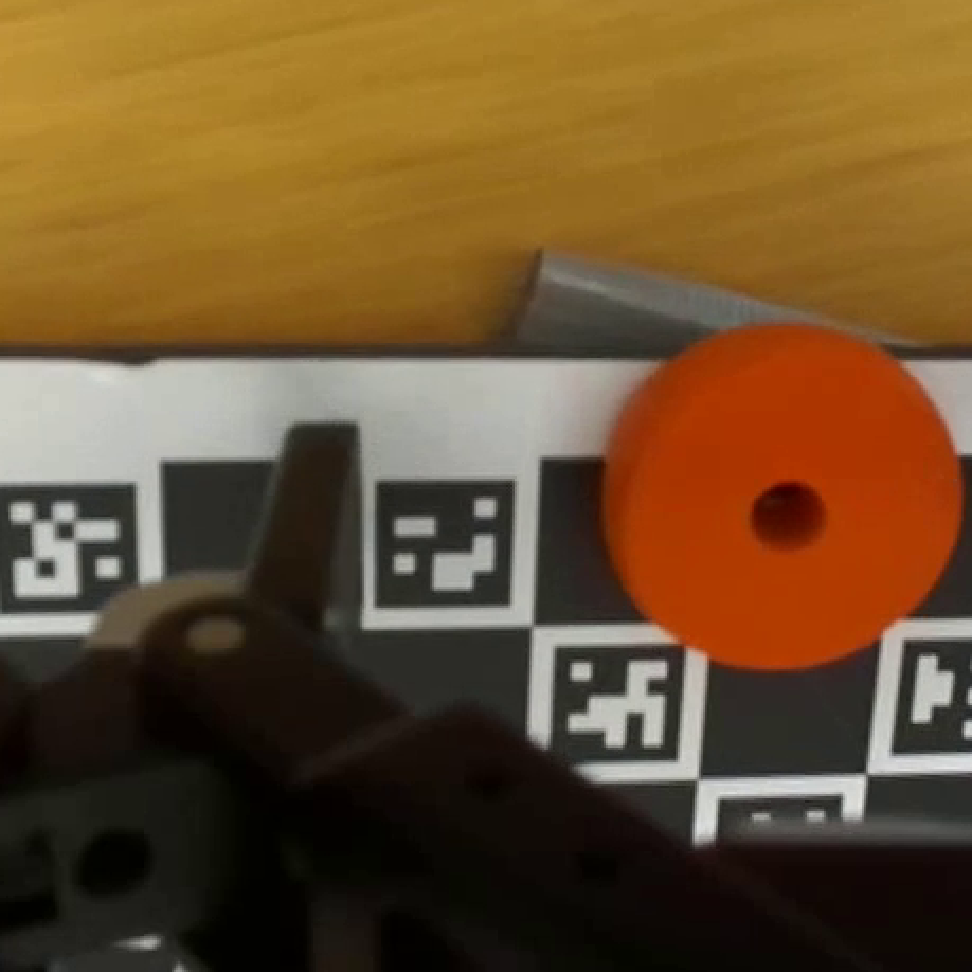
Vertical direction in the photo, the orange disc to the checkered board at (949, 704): down.
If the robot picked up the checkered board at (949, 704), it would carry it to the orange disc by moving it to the left in the frame.
